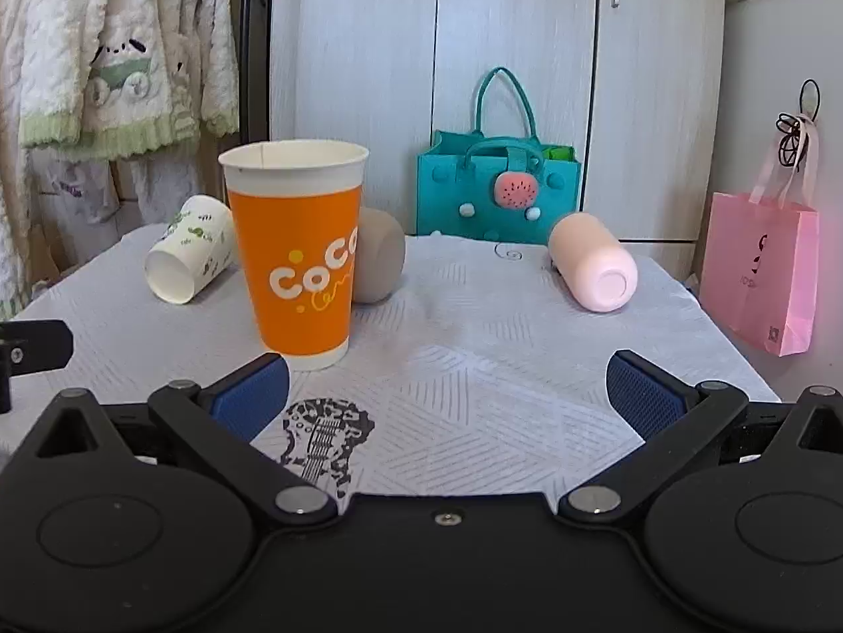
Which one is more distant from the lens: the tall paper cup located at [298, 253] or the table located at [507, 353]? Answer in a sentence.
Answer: Given the tall paper cup located at [298, 253] and the table located at [507, 353], the farther one from the lens is the table.
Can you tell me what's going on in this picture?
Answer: A black gripper faces a cloth-covered table holding cups and other rounded objects, with bags and fluffy clothes in the background.
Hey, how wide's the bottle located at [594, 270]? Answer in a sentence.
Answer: The estimated width of the bottle located at [594, 270] is 2.3 inches.
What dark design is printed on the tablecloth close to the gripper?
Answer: A guitar-like design
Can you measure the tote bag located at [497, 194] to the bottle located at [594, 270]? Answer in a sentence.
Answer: The estimated distance from the bottle located at [594, 270] to the tote bag located at [497, 194] is 18.8 inches.
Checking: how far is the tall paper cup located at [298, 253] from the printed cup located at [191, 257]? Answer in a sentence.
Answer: The straight-line distance between the tall paper cup located at [298, 253] and the printed cup located at [191, 257] is 5.7 inches.
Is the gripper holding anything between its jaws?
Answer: No, there is nothing between its jaws.
